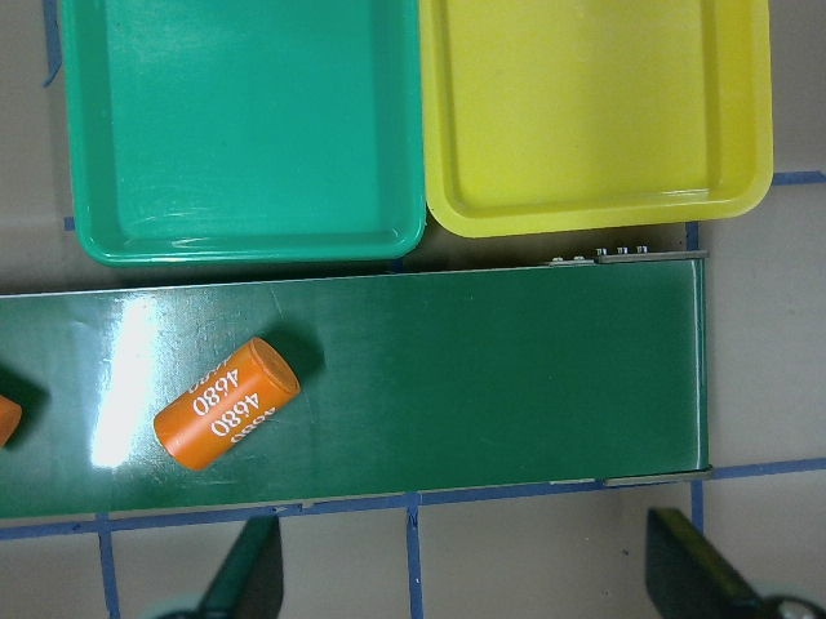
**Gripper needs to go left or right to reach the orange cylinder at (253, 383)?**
left

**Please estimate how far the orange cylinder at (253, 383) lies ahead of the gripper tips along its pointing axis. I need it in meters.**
0.211 m

